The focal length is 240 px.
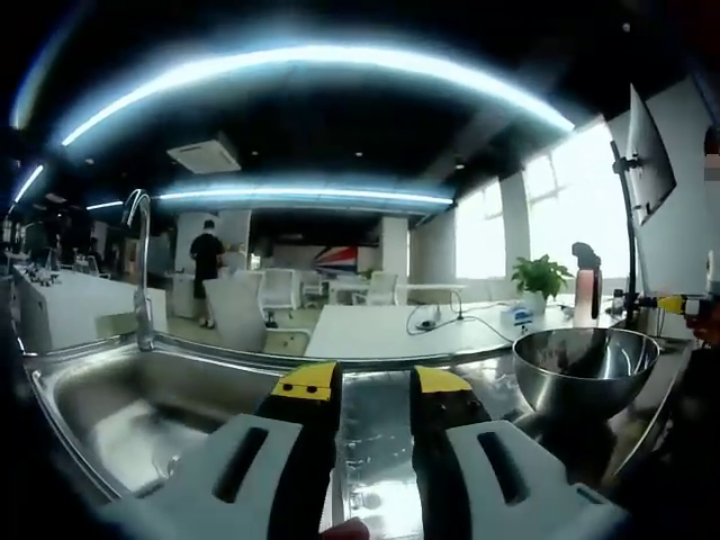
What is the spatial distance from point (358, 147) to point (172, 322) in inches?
160.91

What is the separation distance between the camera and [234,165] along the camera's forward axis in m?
3.081

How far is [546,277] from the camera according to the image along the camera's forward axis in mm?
1005

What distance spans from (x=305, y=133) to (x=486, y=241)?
11.992ft

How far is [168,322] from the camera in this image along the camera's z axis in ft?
8.924

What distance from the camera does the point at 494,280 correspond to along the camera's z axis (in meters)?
3.834

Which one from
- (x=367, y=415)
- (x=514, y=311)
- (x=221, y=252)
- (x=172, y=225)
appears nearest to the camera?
(x=367, y=415)

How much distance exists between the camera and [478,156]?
344.8 centimetres

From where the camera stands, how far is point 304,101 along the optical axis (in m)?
2.261

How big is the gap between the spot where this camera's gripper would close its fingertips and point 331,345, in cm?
58.6

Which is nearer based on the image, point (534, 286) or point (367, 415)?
point (367, 415)

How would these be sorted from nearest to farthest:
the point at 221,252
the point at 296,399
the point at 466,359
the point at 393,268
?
the point at 296,399
the point at 466,359
the point at 221,252
the point at 393,268

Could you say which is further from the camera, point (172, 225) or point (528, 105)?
point (172, 225)

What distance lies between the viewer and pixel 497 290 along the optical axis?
12.168ft

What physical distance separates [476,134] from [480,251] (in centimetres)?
231.5

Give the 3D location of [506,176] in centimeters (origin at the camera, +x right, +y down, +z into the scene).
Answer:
(251.8, -149.1, 358.6)

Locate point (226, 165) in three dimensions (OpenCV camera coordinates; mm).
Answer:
(-2176, -1435, 3023)

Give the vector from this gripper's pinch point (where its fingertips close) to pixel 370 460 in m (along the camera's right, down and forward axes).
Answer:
(0.006, 0.135, 0.036)

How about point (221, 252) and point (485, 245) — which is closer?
point (221, 252)

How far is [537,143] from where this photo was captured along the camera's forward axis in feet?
8.916

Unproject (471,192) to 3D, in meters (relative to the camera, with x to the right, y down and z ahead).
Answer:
(2.319, -1.457, 4.787)

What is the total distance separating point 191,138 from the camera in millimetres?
2255

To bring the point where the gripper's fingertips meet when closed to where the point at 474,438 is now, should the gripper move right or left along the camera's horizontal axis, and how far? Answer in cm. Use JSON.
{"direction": "right", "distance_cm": 3.4}

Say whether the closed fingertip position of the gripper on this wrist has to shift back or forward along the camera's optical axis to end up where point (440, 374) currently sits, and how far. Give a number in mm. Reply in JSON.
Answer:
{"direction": "back", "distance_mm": 35}

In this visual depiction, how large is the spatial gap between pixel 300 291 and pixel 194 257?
8.437 ft

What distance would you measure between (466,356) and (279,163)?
3938mm

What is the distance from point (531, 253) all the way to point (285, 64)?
13.197 feet
